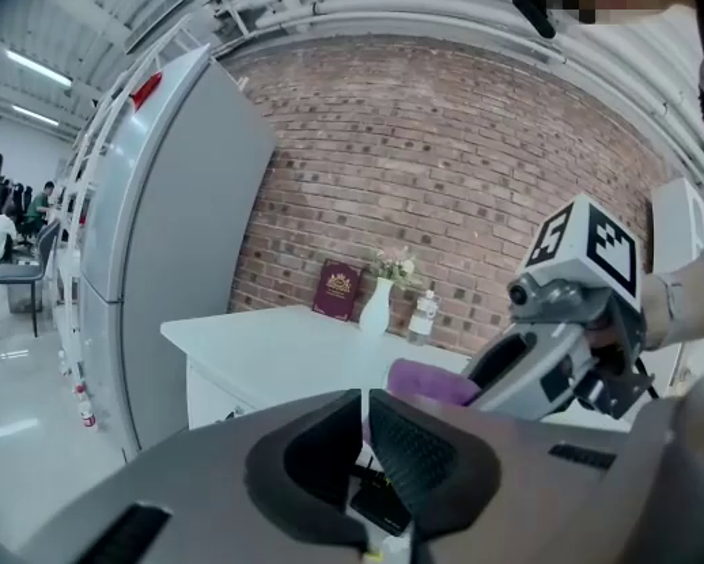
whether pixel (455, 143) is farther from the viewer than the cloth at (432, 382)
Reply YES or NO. YES
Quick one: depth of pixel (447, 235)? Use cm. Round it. Approximately 77cm
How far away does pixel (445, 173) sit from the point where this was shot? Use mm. Approximately 773mm
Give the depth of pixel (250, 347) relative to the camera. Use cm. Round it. Approximately 37cm
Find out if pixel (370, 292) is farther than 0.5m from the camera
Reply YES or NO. YES
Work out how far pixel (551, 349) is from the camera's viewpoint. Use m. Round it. Approximately 0.08m
